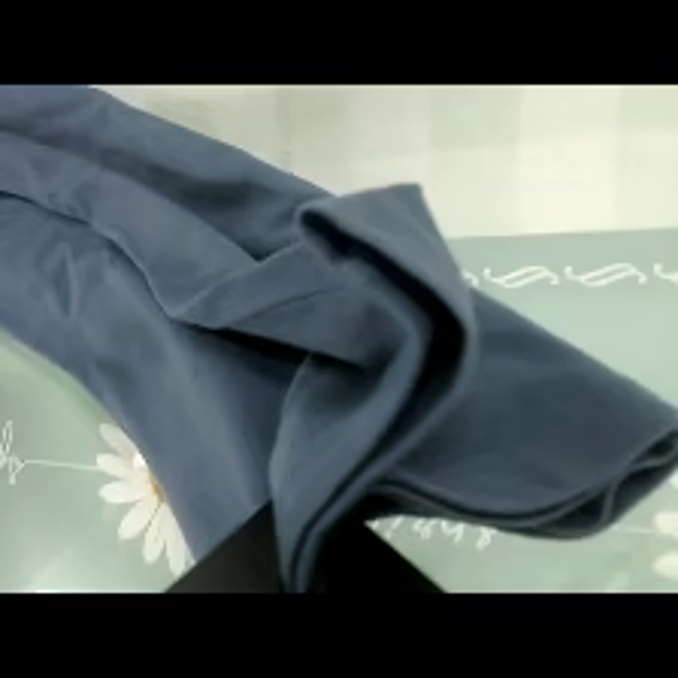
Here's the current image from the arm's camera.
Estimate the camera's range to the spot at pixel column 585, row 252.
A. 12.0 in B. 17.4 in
A. 12.0 in
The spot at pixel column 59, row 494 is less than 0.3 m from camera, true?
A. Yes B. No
B. No
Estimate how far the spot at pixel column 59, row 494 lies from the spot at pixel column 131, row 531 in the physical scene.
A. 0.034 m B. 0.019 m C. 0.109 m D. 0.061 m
D. 0.061 m
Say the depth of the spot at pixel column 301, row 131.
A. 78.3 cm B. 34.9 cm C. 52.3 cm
B. 34.9 cm
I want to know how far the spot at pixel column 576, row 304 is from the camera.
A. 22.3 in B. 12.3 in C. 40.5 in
B. 12.3 in
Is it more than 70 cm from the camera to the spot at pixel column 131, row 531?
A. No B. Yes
A. No
